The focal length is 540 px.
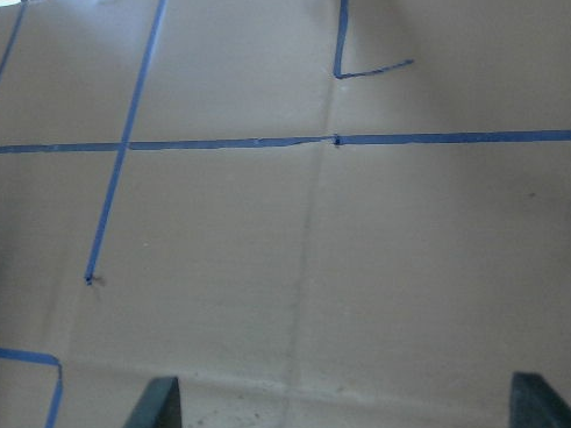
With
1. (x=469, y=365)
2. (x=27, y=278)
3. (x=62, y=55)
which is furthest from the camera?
(x=62, y=55)

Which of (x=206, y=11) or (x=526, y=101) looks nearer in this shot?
(x=526, y=101)

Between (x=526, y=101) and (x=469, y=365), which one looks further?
(x=526, y=101)

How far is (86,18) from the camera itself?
0.726 meters

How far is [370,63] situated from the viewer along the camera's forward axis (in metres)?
0.551

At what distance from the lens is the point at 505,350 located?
1.375ft

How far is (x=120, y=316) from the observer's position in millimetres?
547

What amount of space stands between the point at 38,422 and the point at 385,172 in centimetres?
41.1

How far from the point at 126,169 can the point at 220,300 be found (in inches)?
7.90

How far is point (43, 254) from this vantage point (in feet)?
1.996

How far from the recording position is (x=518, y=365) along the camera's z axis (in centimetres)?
41.3

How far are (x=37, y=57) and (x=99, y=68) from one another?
4.46 inches

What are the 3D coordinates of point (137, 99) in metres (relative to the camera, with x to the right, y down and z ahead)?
(-0.175, -0.136, 0.643)

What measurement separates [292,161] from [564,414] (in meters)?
0.436

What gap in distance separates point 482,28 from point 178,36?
35.3cm

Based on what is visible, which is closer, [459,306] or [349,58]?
[459,306]

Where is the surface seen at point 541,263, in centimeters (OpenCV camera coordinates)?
(20.6, 4.0, 43.1)

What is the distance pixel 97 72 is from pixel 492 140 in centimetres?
48.2

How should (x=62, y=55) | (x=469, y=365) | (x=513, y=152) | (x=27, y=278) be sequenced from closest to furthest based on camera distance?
(x=469, y=365), (x=513, y=152), (x=27, y=278), (x=62, y=55)

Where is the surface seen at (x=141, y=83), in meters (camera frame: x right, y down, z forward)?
(-0.173, -0.157, 0.650)

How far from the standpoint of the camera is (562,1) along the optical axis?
0.502 metres

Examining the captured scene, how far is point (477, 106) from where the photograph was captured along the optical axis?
19.50 inches

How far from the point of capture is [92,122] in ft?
2.148
